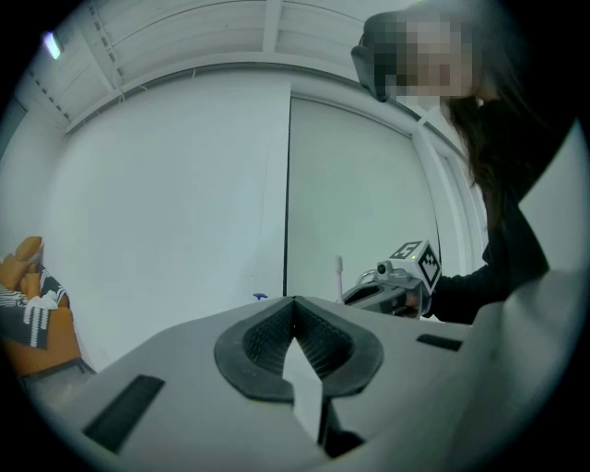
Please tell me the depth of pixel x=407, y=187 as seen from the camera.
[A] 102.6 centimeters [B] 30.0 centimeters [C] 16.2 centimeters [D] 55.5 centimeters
[A] 102.6 centimeters
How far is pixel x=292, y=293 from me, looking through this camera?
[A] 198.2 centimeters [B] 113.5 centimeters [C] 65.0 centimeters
[C] 65.0 centimeters
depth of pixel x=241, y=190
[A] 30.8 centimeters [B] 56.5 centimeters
[B] 56.5 centimeters
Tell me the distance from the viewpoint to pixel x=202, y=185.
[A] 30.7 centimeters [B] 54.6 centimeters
[B] 54.6 centimeters
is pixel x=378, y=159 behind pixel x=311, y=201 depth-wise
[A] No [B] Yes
[B] Yes
